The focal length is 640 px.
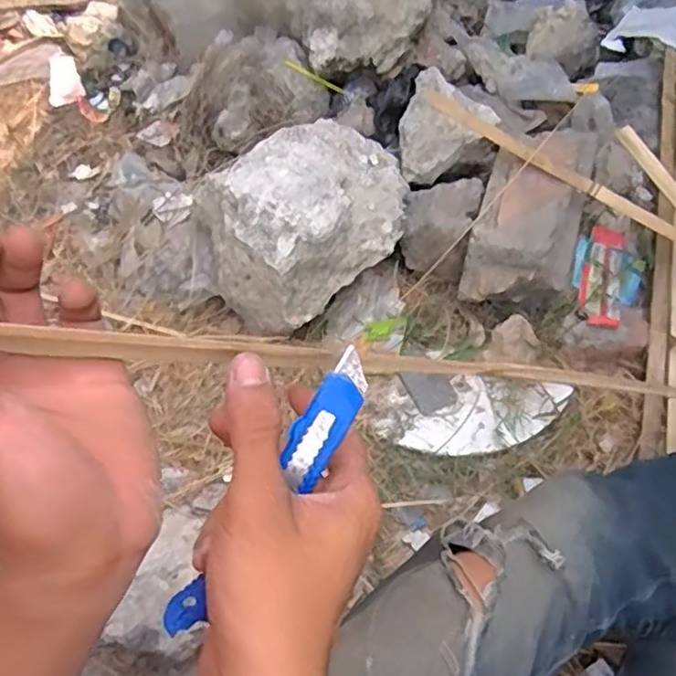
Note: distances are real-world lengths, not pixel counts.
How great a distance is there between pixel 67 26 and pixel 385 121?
79.2cm

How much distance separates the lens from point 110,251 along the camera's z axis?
1.046 m

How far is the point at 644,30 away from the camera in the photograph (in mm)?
1245

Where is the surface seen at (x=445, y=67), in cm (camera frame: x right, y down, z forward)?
(20.7, -52.2, 124.1)

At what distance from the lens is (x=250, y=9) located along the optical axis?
4.036ft

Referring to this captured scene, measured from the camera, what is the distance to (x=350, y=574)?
0.890 ft

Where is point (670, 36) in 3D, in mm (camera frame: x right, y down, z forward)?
(628, -570, 1214)

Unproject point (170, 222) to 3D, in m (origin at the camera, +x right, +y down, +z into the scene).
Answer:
(-0.292, -0.201, 1.119)

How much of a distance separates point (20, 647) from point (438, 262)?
784 mm

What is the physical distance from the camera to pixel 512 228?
35.85 inches

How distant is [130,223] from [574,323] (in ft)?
2.400

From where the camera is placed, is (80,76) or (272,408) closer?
(272,408)

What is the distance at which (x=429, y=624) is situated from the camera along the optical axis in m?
0.476

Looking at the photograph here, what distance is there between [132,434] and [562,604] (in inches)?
14.39

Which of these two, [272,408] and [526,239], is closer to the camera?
[272,408]

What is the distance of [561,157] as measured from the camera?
3.210ft

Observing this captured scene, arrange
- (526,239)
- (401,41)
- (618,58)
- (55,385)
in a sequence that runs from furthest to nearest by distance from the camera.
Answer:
1. (618,58)
2. (401,41)
3. (526,239)
4. (55,385)

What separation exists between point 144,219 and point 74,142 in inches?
10.91

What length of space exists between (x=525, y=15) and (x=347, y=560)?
1.307m

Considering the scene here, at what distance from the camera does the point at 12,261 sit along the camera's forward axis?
259 millimetres

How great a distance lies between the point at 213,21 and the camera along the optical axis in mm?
1294

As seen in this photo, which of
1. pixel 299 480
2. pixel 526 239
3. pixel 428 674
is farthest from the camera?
pixel 526 239
